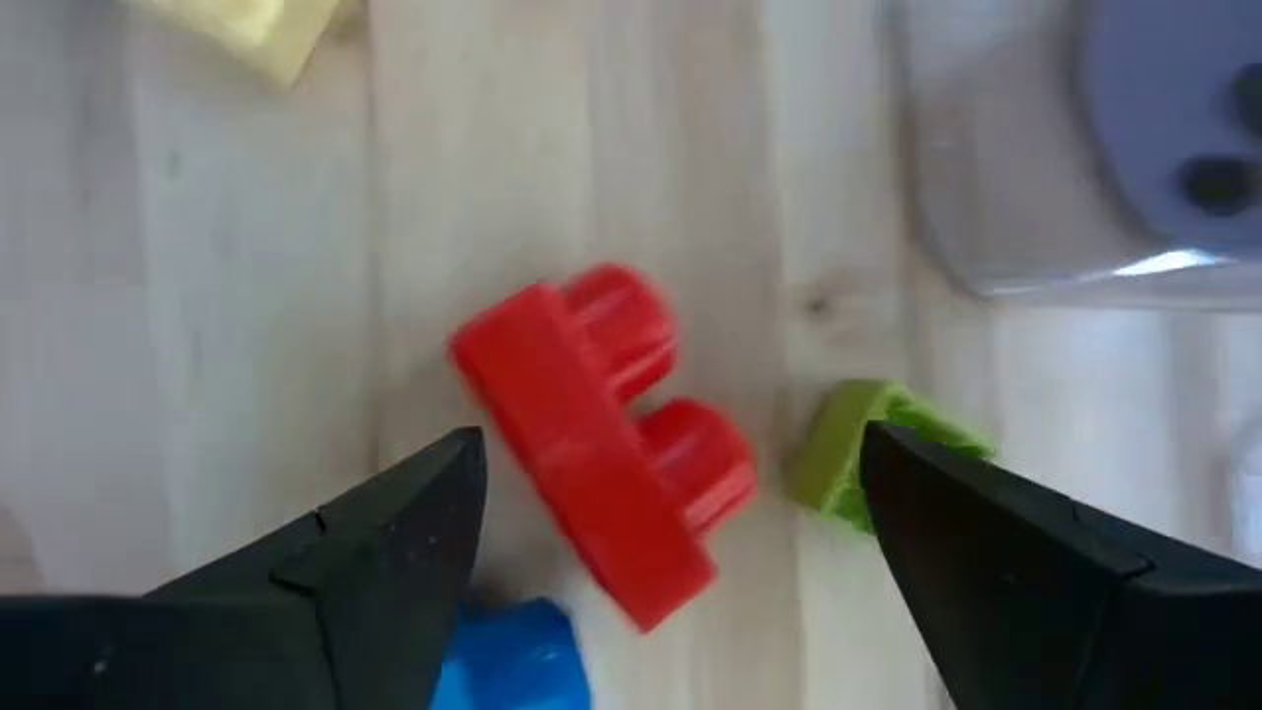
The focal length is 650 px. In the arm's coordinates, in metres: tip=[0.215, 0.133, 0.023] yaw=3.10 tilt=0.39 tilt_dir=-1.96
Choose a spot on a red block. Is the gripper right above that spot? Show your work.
Red block: pixel (600, 444)
Going straight down, the gripper lands at: (673, 449)
Offset right in the image ~ -0.015 m
Offset up in the image ~ 0.001 m
Image right, in the arm's axes = (cos(yaw), sin(yaw)) = (cos(3.10), sin(3.10)) = (-0.999, 0.042)
Image up, in the arm's axes = (-sin(yaw), cos(yaw)) = (-0.042, -0.999)
Move = offset right * image right + offset up * image up = -0.015 * (-0.999, 0.042) + 0.001 * (-0.042, -0.999) = (0.015, -0.002) m
Target = tip + move = (0.215, 0.133) + (0.015, -0.002) = (0.230, 0.131) m
Length of the move = sqrt(0.015**2 + (-0.002)**2) = 0.015 m
Lined up (within 0.02 m)? 0.015 < 0.02, so yes
